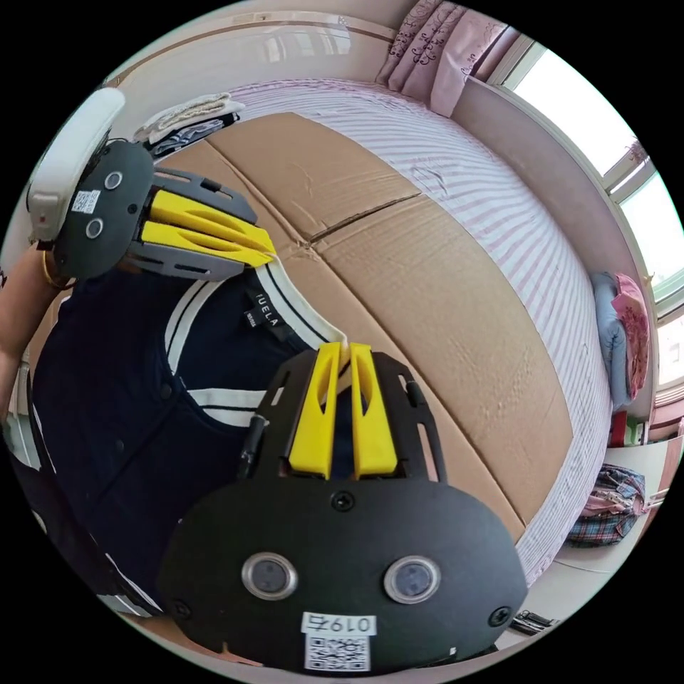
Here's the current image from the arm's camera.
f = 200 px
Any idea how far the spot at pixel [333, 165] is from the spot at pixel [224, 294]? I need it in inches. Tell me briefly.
Somewhere around 12.6 inches.
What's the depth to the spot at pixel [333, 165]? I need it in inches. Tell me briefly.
The camera is 11.4 inches from the spot at pixel [333, 165].
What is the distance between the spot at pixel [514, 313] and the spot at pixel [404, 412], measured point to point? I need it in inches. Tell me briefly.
Roughly 14.1 inches.
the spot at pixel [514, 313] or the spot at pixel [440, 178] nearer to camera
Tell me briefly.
The spot at pixel [514, 313] sits closer.
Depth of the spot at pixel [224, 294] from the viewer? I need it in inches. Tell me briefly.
It's 7.9 inches away.
